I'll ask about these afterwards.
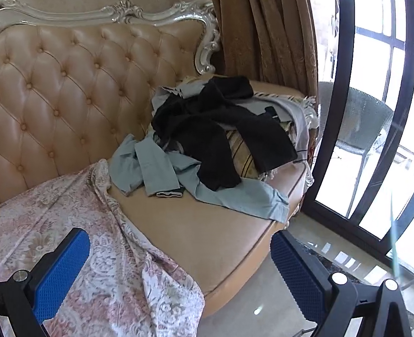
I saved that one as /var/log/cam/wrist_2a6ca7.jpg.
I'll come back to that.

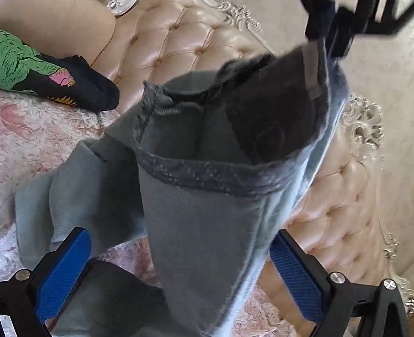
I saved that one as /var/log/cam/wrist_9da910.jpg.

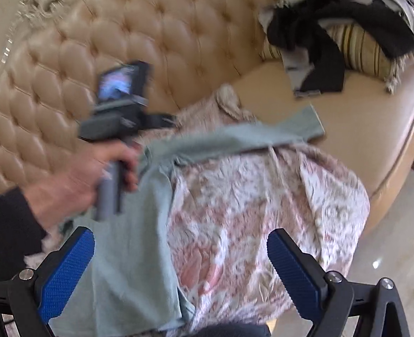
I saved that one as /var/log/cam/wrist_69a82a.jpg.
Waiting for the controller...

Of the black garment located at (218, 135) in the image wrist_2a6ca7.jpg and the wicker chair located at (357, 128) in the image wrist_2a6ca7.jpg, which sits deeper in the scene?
the wicker chair
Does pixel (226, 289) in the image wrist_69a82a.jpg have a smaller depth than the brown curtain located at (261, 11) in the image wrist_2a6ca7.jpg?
yes
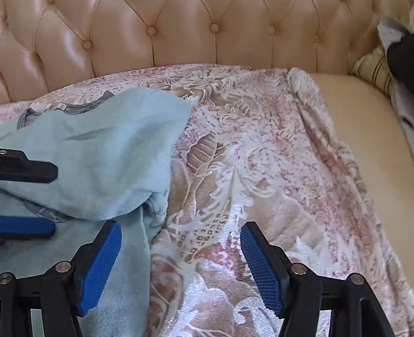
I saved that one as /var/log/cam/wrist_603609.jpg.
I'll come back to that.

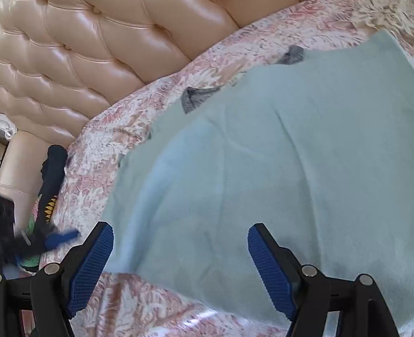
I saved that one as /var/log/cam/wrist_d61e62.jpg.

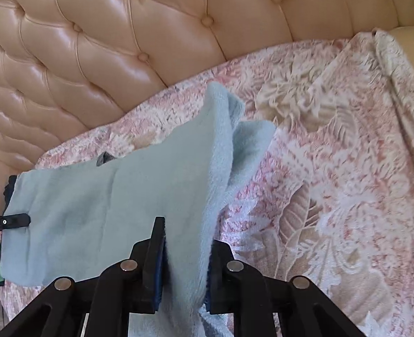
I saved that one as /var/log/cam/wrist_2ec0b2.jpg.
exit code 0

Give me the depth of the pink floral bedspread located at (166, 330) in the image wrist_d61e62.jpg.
0.166 meters
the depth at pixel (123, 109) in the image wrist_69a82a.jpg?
0.235 meters
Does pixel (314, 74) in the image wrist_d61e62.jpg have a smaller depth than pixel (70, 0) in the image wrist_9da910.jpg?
yes
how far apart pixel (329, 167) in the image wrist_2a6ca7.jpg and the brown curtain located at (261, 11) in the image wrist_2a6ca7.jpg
0.838 meters
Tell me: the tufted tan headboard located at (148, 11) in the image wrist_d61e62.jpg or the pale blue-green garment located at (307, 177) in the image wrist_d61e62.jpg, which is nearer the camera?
the pale blue-green garment
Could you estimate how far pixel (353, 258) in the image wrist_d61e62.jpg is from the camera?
0.101 meters
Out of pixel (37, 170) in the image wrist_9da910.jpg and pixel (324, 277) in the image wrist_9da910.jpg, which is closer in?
pixel (324, 277) in the image wrist_9da910.jpg
